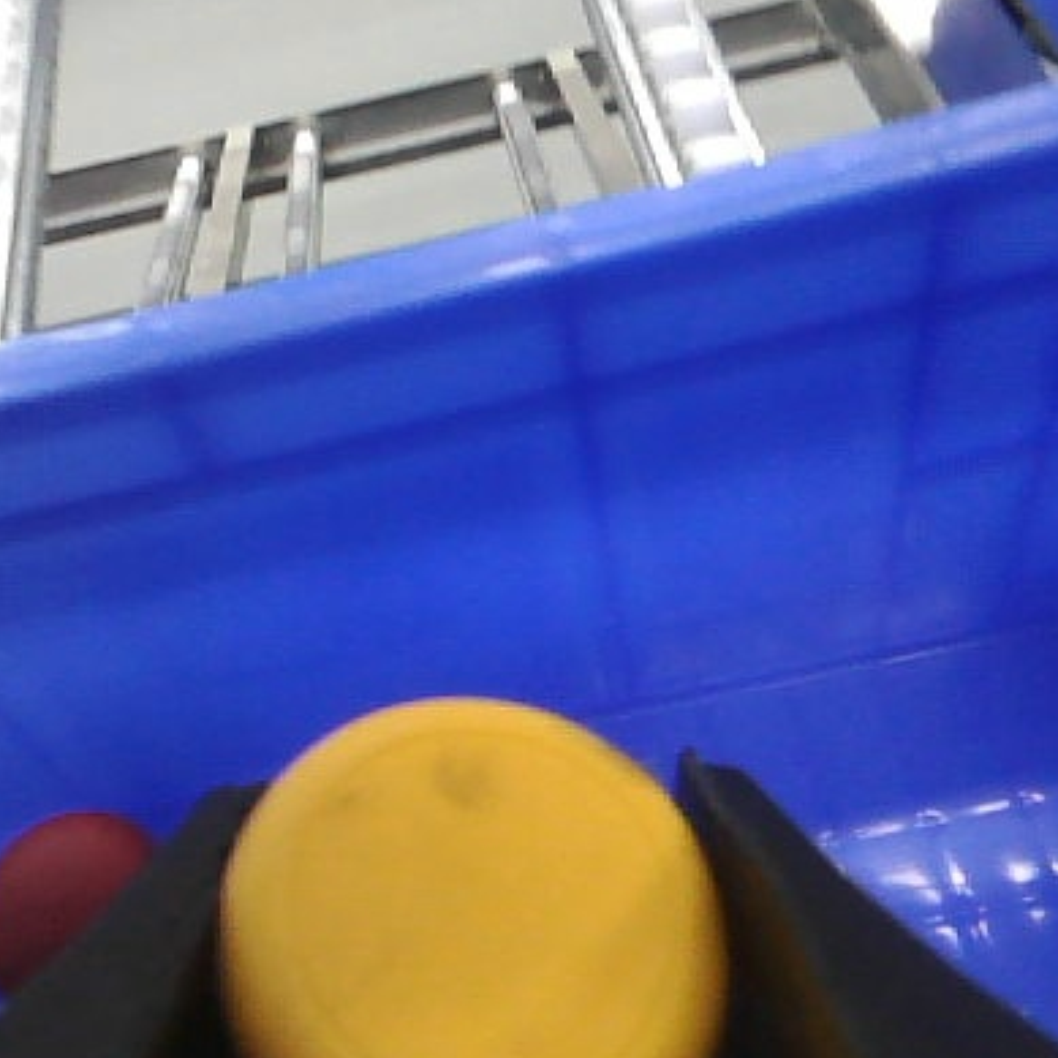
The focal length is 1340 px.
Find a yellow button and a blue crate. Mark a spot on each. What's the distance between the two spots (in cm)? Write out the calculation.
Yellow button: pixel (471, 923), depth ≈ 9.3 cm
Blue crate: pixel (877, 471), depth ≈ 27.8 cm
Gap across the image ≈ 9.5 cm
Depth gap = 27.8 - 9.3 = 18.5 cm
Total distance = sqrt(gap across the image^2 + depth gap^2) = sqrt(9.5^2 + 18.5^2) = 20.8 cm
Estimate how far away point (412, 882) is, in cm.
9.5
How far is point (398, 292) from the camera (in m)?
0.23
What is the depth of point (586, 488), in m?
0.27
